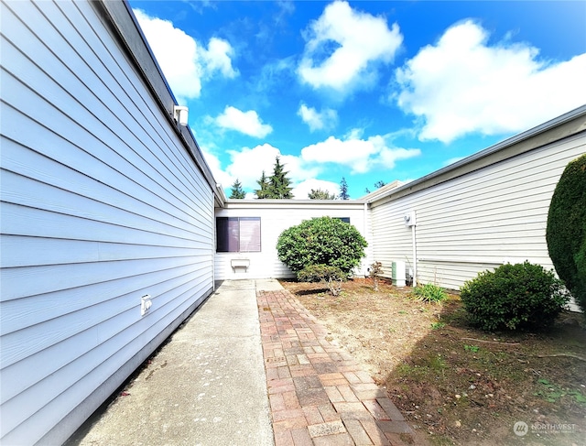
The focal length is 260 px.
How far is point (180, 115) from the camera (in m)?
3.71
